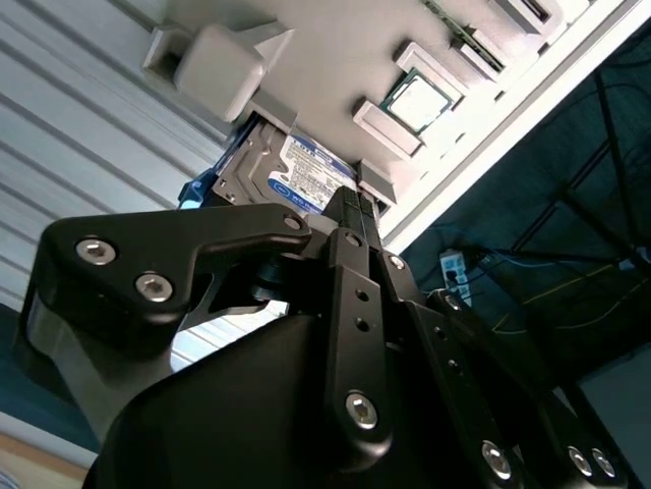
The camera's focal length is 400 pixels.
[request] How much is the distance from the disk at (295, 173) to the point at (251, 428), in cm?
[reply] 18.7
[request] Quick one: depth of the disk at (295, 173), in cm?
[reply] 23.6
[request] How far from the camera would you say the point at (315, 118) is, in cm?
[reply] 30.1
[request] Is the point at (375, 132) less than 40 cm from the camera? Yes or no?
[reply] Yes
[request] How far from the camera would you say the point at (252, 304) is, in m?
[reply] 0.111
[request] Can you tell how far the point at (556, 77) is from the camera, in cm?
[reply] 28.8
